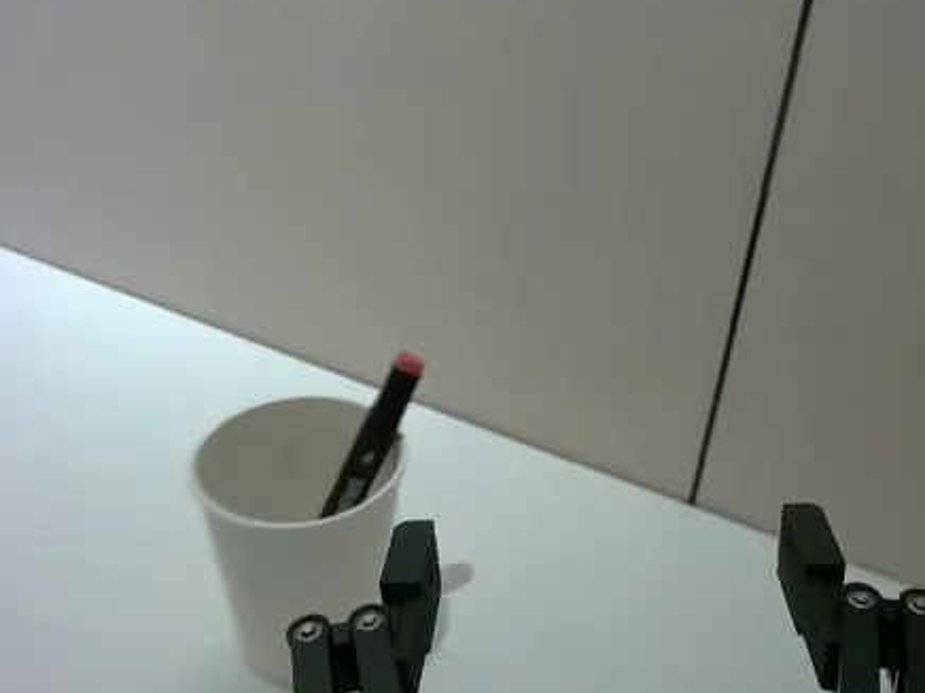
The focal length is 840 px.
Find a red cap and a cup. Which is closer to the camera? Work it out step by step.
Red cap: at (408, 363), depth ≈ 36.7 cm
Cup: at (285, 560), depth ≈ 33.3 cm
Compare the depths: 33.3 < 36.7
Closer: cup
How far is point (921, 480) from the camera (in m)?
0.454
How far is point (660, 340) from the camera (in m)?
0.485
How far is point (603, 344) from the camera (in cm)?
50.3
